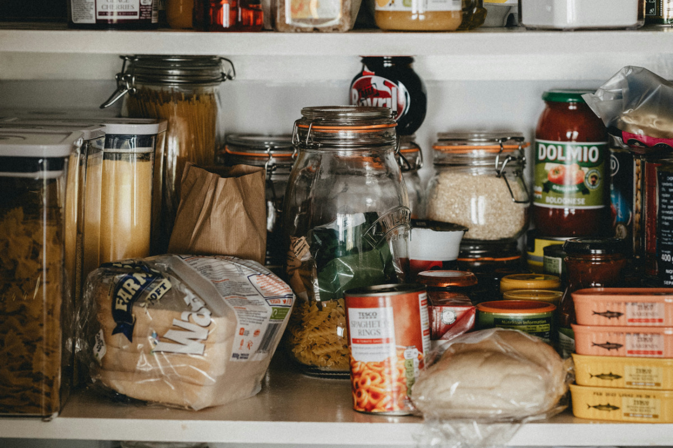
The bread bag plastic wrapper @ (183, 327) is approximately 18 centimeters in width.
